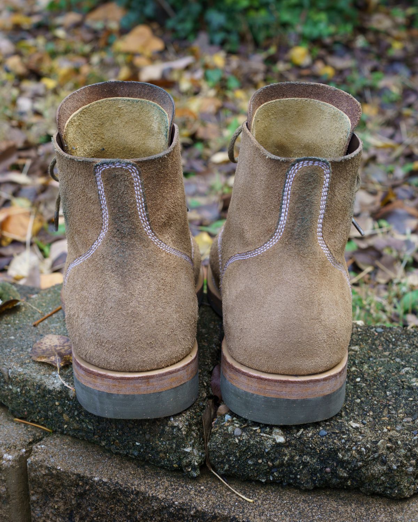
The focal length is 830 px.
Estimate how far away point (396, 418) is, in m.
0.48
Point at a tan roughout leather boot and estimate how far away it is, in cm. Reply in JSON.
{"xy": [288, 256], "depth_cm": 46.4}
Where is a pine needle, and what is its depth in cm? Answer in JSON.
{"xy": [33, 424], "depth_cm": 52.2}
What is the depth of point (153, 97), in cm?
49.4
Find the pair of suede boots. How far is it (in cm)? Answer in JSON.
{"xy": [246, 256], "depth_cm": 48.7}
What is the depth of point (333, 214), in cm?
46.6
